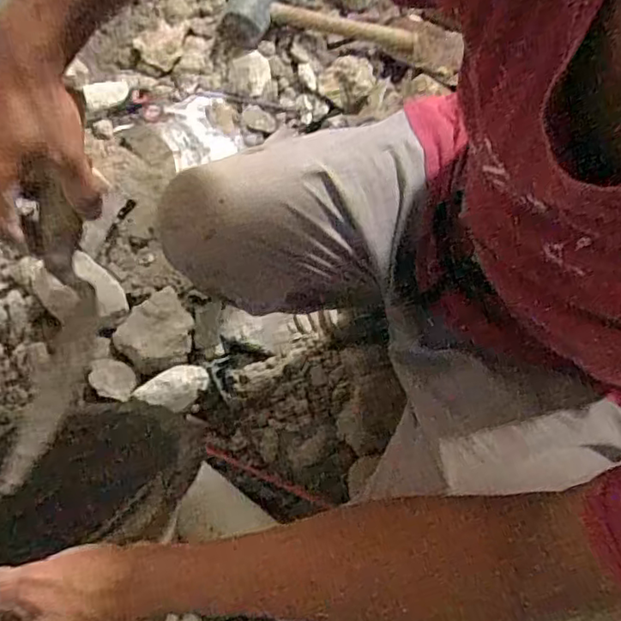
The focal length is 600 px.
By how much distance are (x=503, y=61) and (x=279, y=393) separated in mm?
562

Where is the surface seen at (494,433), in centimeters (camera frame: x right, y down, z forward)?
(13.5, 9.0, 43.8)

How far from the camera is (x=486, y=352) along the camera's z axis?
1.645ft

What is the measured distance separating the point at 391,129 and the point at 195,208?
7.99 inches

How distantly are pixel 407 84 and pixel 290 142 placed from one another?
483 mm

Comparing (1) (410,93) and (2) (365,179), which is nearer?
(2) (365,179)

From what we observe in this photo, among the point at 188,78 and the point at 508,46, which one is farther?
the point at 188,78

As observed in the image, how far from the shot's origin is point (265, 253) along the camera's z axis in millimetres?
513

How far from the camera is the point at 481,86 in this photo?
0.394m

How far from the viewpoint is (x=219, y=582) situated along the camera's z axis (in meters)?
0.352

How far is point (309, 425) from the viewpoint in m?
0.837

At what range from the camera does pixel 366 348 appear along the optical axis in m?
0.857

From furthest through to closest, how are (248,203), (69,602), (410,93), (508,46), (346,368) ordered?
(410,93)
(346,368)
(248,203)
(508,46)
(69,602)

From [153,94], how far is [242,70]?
0.505 ft

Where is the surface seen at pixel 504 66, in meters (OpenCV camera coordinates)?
(0.128, -0.161, 0.392)

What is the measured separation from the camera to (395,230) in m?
0.541

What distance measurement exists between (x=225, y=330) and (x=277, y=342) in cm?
7.6

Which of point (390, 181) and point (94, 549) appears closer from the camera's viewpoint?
point (94, 549)

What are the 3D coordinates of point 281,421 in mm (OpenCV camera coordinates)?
(-40, 156, 838)

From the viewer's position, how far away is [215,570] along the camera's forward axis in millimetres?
354

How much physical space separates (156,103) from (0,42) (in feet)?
1.835

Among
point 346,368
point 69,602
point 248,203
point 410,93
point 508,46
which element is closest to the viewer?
point 69,602

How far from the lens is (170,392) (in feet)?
2.613
